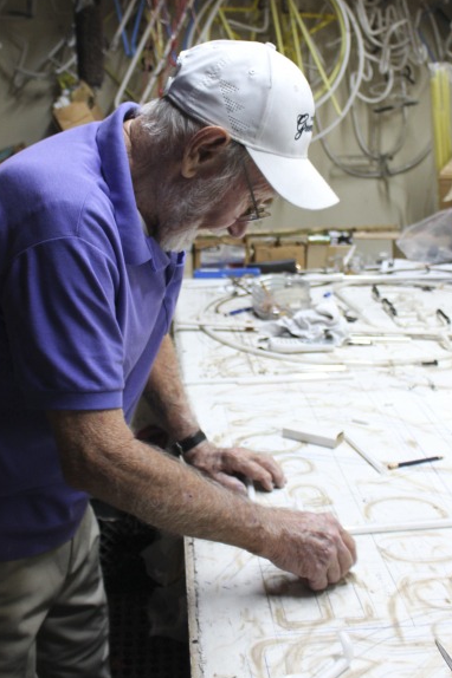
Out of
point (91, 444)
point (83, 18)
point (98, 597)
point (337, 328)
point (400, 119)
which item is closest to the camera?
point (91, 444)

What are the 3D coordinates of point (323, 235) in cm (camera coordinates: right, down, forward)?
(40, -43, 293)

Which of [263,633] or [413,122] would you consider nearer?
[263,633]

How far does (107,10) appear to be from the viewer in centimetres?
331

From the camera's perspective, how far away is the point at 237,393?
5.25 feet

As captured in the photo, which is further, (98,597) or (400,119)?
(400,119)

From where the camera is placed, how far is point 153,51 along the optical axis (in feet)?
10.4

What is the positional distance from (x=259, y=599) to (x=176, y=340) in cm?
105

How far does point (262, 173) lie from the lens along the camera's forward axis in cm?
94

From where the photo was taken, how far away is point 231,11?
3.25 meters

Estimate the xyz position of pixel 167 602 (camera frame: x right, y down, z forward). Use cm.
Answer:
(-14, 62, 172)

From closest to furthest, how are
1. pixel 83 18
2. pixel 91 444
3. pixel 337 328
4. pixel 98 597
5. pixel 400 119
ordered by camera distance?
pixel 91 444, pixel 98 597, pixel 337 328, pixel 83 18, pixel 400 119

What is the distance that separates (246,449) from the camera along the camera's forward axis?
1291 millimetres

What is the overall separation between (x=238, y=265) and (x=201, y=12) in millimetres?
1306

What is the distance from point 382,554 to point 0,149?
3028 millimetres

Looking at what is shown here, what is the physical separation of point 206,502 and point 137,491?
3.8 inches

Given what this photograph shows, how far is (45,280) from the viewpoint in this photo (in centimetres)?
80

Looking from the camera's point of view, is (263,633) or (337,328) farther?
(337,328)

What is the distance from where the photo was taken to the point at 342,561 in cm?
100

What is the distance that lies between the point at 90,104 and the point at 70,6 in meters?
0.54

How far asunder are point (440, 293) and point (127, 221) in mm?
1679

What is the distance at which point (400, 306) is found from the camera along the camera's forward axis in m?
2.23

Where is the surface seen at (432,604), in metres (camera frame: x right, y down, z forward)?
(0.27, 0.35, 0.97)
